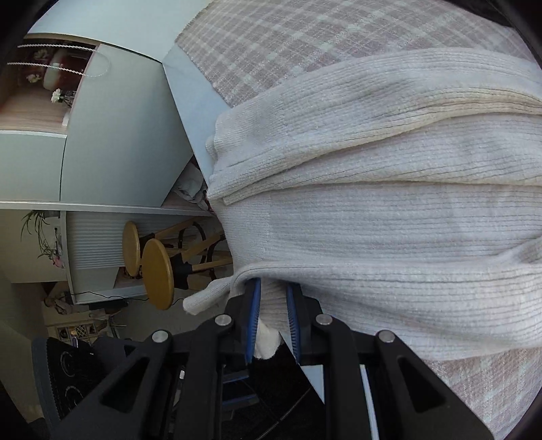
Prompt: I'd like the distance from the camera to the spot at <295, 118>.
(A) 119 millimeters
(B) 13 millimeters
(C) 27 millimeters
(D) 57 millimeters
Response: (A)

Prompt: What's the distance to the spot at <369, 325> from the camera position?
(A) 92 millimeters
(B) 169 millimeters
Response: (A)

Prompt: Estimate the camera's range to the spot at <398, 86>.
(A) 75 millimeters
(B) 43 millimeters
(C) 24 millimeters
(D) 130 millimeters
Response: (A)

